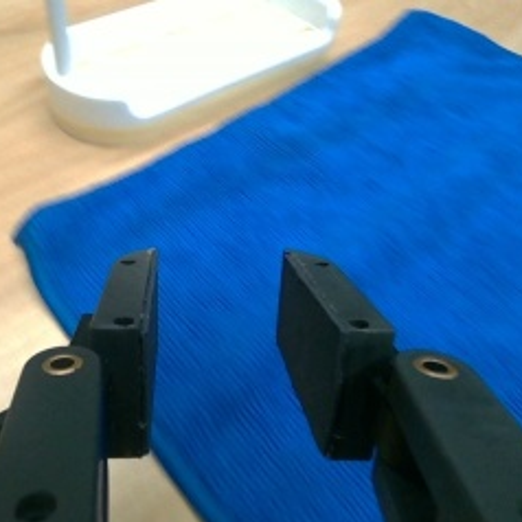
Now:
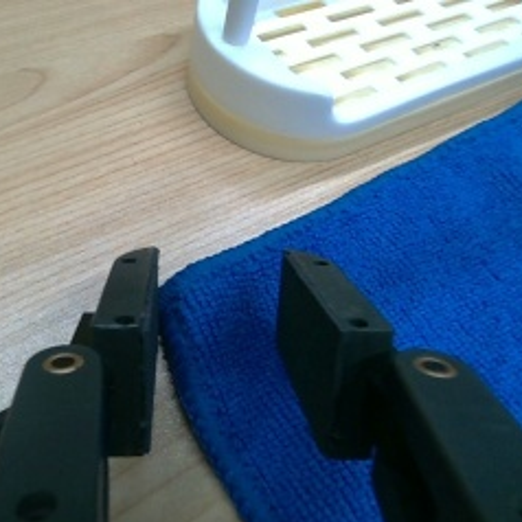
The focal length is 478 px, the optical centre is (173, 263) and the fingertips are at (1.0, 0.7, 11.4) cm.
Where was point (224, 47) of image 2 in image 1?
[56, 77]
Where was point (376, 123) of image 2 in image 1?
[171, 115]
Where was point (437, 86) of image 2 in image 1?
[215, 87]
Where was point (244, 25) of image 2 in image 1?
[66, 61]
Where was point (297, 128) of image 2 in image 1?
[112, 123]
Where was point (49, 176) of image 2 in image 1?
out of view
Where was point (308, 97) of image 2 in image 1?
[110, 103]
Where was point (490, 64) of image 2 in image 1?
[255, 69]
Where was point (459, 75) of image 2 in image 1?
[231, 78]
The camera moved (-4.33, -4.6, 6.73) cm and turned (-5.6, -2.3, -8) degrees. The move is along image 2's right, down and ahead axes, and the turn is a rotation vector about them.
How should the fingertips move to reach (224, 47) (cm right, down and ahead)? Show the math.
Same point in image 1: (56, 77)
Lens distortion: small
Corrected for the turn = (56, 77) rotated by (5.6, 2.3, 8) degrees = (102, 9)
Parallax in x = 102 - 224 = -122 px
Pixels from centre = 102 - 173 = -71 px
Depth = (focal length × move right - pixels from centre × move ahead) / parallax = (478 × (-4.33) - (-71) × 6.73) / (-122) = (-2069.74 - (-477.83)) / (-122) = -1591.91 / (-122) = 13.0 cm
Right of the camera = (x - centre x) × depth / focal length = (224 - 173) × 13.0 / 478 = 1.4 cm
Down from the camera = (y - centre y) × depth / focal length = (47 - 263) × 13.0 / 478 = -5.9 cm
From the fingertips = (right, down, depth) - fingertips = (1.4, -5.9, 13.0) - (1.0, 0.7, 11.4) = (0.4, -6.6, 1.6) cm
Between the fingers? no
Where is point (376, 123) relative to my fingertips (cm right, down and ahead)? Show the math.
Same point in image 1: (171, 115)
Lens distortion: small
Corrected for the turn = (171, 115) rotated by (5.6, 2.3, 8) degrees = (215, 64)
Parallax in x = 215 - 376 = -161 px
Pixels from centre = 215 - 173 = 42 px
Depth = (focal length × move right - pixels from centre × move ahead) / parallax = (478 × (-4.33) - 42 × 6.73) / (-161) = (-2069.74 - 282.66) / (-161) = -2352.4 / (-161) = 14.6 cm
Right of the camera = (x - centre x) × depth / focal length = (376 - 173) × 14.6 / 478 = 6.2 cm
Down from the camera = (y - centre y) × depth / focal length = (123 - 263) × 14.6 / 478 = -4.3 cm
From the fingertips = (right, down, depth) - fingertips = (6.2, -4.3, 14.6) - (1.0, 0.7, 11.4) = (5.2, -5.0, 3.2) cm
Between the fingers? no
